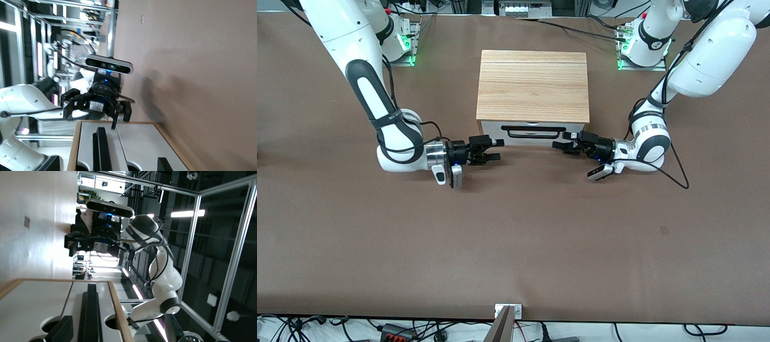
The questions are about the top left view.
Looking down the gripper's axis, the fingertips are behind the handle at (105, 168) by 46 mm.
